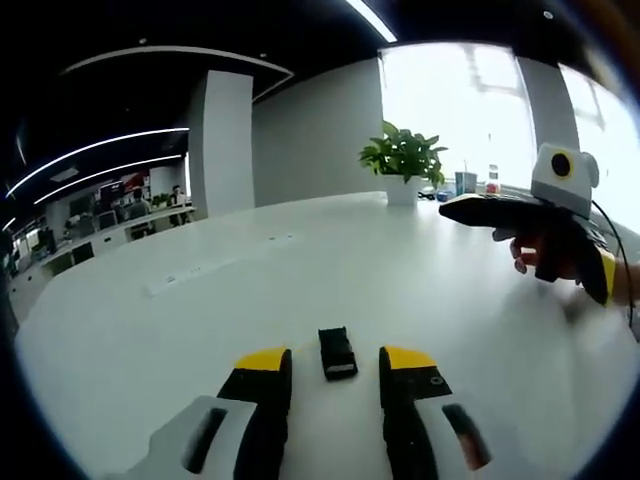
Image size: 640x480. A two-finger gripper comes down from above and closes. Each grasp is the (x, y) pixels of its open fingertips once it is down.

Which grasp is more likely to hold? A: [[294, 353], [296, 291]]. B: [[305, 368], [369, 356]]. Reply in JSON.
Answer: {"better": "B", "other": "misses"}

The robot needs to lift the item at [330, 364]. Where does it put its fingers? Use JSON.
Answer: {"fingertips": [[304, 357], [366, 348]]}

